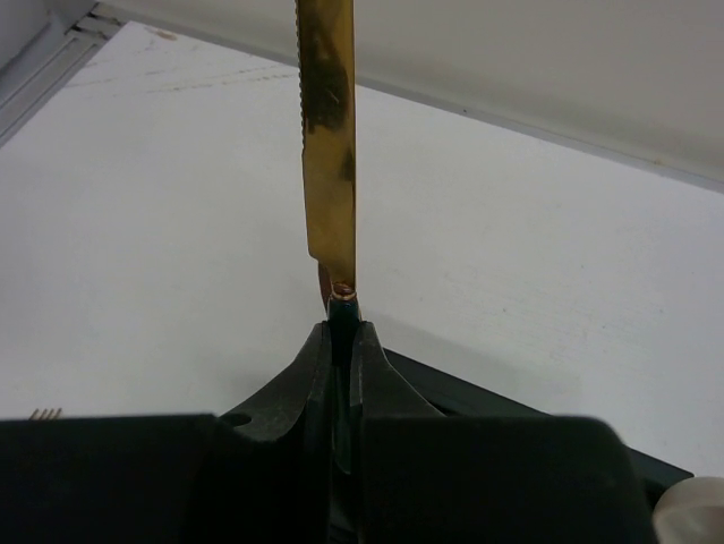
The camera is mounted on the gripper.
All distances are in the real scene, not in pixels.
Q1. How far would I have to move to get from the spot at [111, 151] to the spot at [243, 85] in a straight line?
A1. Looks like 15.7 cm.

Q2. What's the depth to the spot at [384, 253]?
A2. It's about 41.0 cm away.

Q3. Along the viewing direction, how far away is the spot at [406, 371]?
A3. The spot at [406, 371] sits about 22.5 cm away.

Q4. In three-dimensional space, how far apart are the spot at [155, 158] and the spot at [406, 371]?
A4. Around 36.3 cm.

